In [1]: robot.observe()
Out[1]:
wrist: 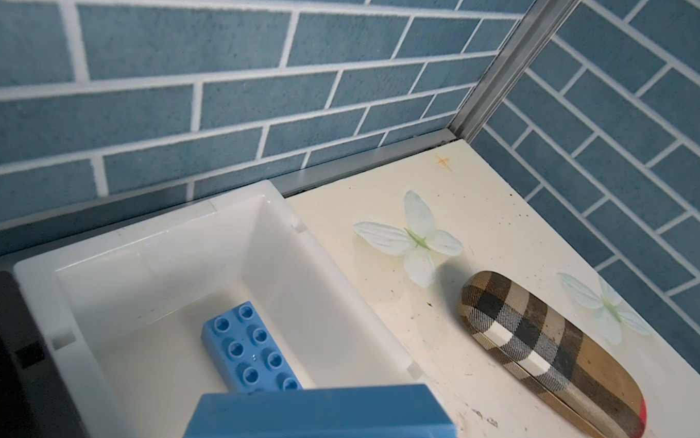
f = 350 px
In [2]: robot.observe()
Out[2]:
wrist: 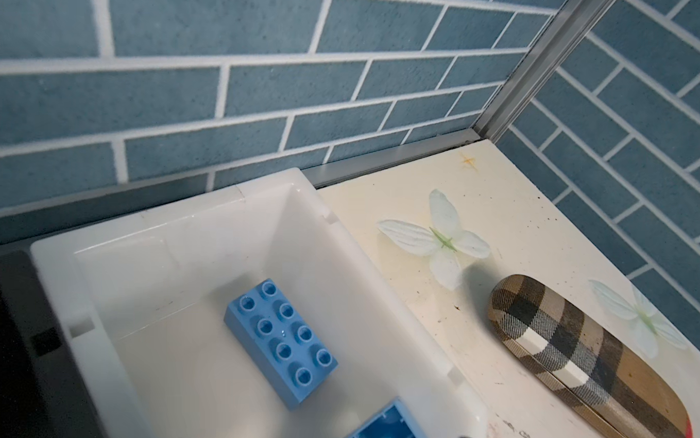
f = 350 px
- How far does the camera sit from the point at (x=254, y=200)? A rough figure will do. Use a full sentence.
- The z-distance from the camera to the point at (x=254, y=200) is 0.17 m.
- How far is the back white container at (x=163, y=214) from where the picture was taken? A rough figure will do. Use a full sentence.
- The distance between the camera and the back white container at (x=163, y=214) comes out to 0.14 m.
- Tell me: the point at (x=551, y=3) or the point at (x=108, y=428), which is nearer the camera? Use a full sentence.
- Looking at the point at (x=551, y=3) and the point at (x=108, y=428), what sits nearer the lens is the point at (x=108, y=428).
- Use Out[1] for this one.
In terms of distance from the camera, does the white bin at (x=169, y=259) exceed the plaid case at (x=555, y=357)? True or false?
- false
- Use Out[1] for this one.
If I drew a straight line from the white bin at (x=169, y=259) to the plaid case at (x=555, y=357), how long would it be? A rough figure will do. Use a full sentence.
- Going straight from the white bin at (x=169, y=259) to the plaid case at (x=555, y=357) covers 0.28 m.
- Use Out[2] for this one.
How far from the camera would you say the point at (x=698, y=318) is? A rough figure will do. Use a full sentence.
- The distance from the camera to the point at (x=698, y=318) is 0.43 m.
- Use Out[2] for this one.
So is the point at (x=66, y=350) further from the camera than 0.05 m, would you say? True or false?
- true
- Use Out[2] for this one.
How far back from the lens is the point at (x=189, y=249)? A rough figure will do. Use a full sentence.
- From the look of it, the point at (x=189, y=249) is 0.16 m from the camera.
